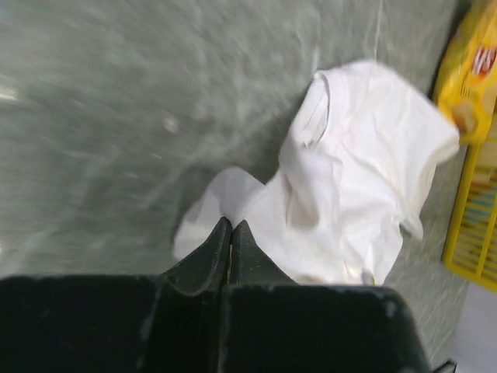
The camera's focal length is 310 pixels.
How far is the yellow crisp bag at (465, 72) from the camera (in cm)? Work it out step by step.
Real size ~ 17.2 cm
Endpoints: (465, 17), (465, 141)
Apparent size = 141 - 17 = 124 px
Depth = focal length * real size / apparent size = 310 * 17.2 / 124 = 43.0 cm
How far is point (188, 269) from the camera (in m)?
0.08
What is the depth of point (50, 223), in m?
0.20
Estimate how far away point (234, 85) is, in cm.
25.8
